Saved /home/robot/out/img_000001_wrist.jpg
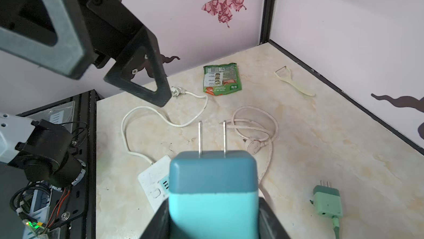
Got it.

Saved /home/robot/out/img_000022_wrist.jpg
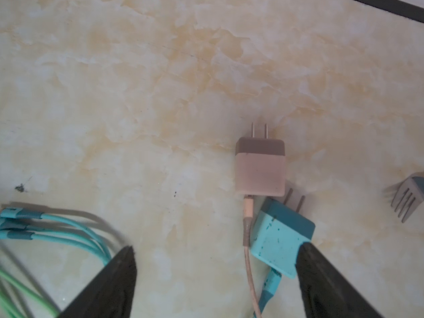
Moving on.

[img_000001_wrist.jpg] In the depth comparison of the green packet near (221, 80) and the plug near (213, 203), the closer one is the plug.
